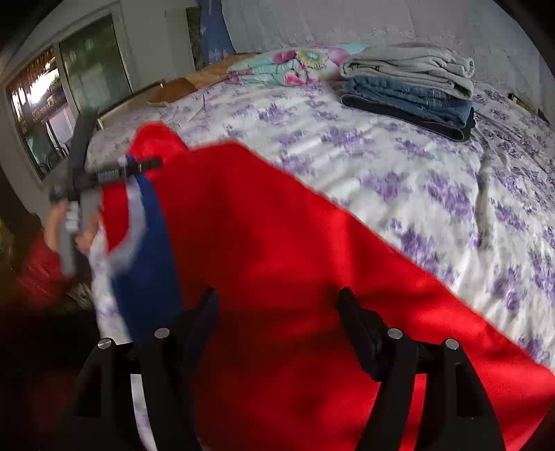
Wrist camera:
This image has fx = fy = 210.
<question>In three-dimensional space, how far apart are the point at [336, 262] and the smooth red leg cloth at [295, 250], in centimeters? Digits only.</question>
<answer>2.5</answer>
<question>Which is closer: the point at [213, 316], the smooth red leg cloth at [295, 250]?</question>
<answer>point at [213, 316]</answer>
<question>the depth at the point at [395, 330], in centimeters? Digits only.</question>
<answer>6.9</answer>
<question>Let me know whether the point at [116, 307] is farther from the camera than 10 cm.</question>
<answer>yes</answer>
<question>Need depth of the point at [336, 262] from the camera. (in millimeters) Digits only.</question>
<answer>120</answer>
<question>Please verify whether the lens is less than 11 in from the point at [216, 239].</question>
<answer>yes</answer>
